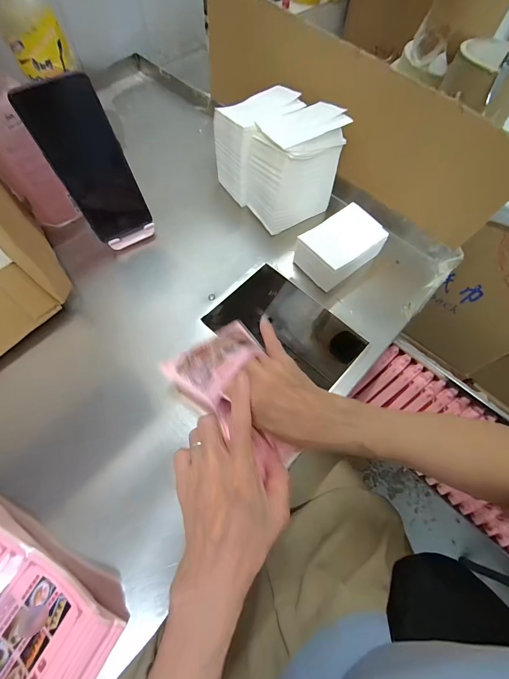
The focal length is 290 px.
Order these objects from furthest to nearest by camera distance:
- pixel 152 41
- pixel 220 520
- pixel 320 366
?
1. pixel 152 41
2. pixel 320 366
3. pixel 220 520

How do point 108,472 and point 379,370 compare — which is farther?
point 108,472

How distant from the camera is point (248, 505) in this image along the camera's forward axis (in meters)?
0.23

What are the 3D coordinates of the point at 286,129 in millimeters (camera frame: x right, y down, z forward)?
(38, -248, 340)

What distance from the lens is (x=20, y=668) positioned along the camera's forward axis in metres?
0.21

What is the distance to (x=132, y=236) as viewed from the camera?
405mm

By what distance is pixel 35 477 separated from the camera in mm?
599

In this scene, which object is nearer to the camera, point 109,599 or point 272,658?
point 109,599

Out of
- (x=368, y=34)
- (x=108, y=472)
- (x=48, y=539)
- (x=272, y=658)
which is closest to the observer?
(x=48, y=539)

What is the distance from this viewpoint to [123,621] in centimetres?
23.4

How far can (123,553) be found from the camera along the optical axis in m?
0.72

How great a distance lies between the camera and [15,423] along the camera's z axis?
559 mm

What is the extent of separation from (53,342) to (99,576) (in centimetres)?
53.3

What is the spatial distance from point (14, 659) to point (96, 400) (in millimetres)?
586

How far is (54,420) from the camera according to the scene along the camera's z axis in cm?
64.8

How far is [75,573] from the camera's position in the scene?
246 millimetres

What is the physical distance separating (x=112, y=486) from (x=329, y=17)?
146.2 centimetres

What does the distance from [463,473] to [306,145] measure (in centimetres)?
38.5

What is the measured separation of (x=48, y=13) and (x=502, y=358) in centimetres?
89.0

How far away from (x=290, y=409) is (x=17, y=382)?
0.57 meters

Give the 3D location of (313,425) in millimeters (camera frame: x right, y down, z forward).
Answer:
(55, 80, 269)

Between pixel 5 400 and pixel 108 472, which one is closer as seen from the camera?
pixel 5 400

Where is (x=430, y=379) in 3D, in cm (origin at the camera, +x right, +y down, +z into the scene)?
(22.8, 5.1, 37.3)
